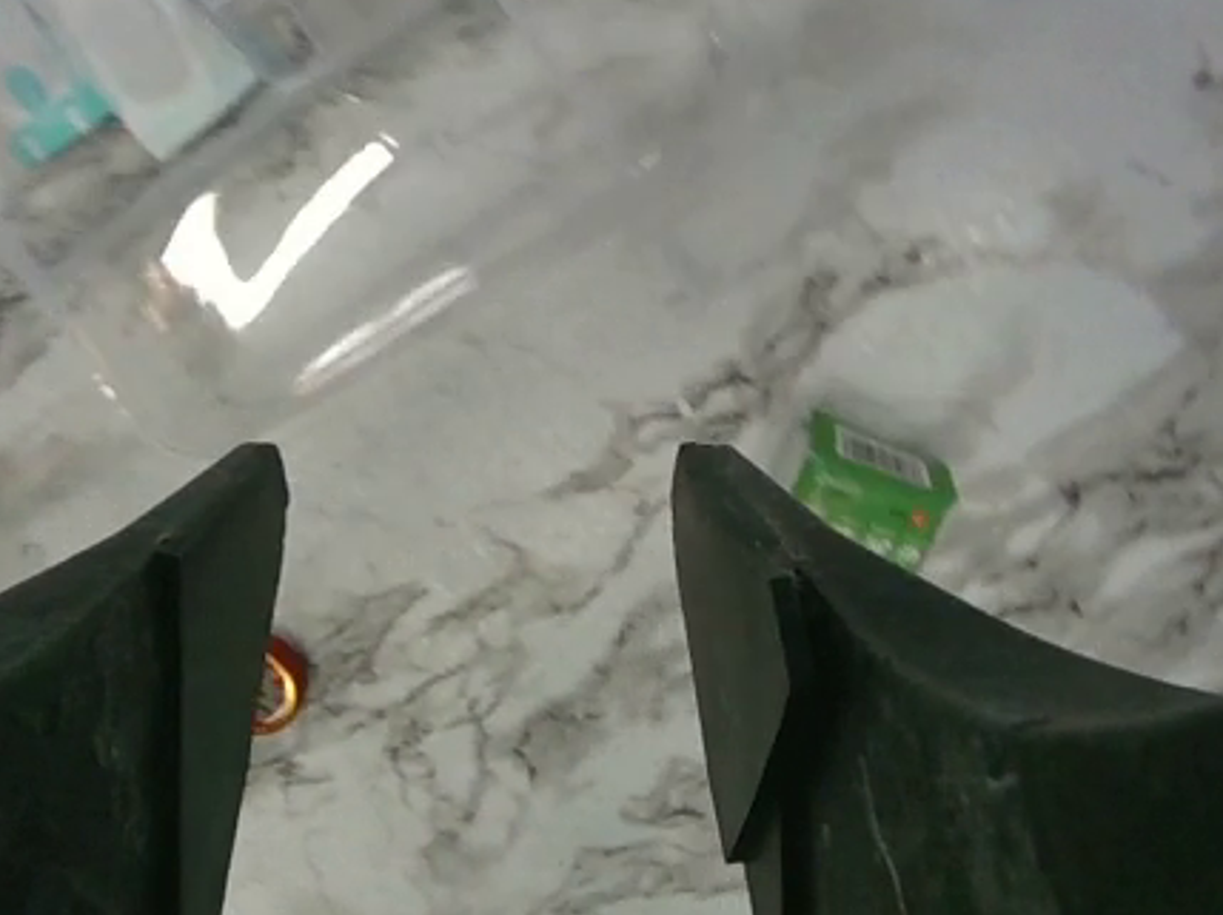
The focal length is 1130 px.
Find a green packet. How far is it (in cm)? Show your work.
Pixel: (876, 491)
Edge pixels: (804, 456), (939, 523)
Apparent span = √((939 - 804)² + (523 - 456)²) = 151 px
Physical span ≈ 3.2 cm
Distance = focal length × physical span / apparent span = 1130 × 3.2 / 151 = 23.9 cm
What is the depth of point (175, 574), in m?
0.10
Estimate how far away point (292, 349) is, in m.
0.26
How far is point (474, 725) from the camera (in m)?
0.28
